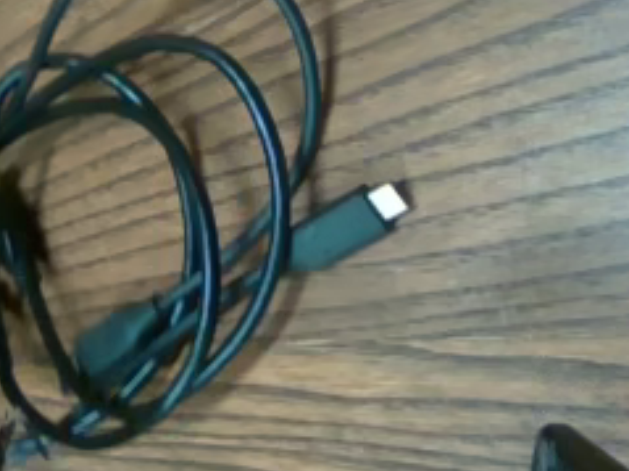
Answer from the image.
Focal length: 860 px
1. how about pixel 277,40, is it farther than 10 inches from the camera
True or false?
false
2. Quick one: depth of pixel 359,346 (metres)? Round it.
0.21 metres
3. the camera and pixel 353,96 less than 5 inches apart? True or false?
false
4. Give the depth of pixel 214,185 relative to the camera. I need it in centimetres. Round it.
23 centimetres
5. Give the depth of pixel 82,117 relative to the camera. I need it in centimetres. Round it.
26 centimetres
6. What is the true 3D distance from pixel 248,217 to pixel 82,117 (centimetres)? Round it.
7 centimetres
